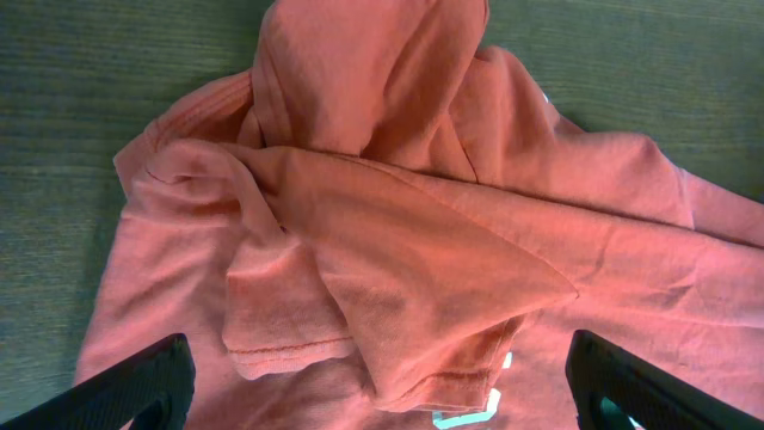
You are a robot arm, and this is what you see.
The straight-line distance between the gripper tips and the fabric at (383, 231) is 73 mm.
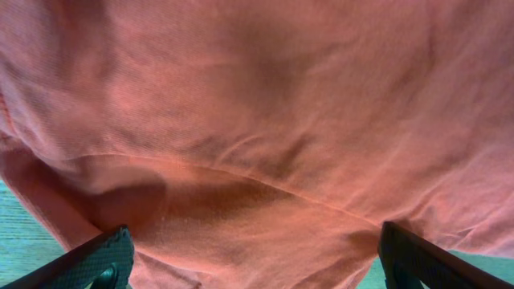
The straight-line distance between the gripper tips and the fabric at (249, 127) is 49 mm.
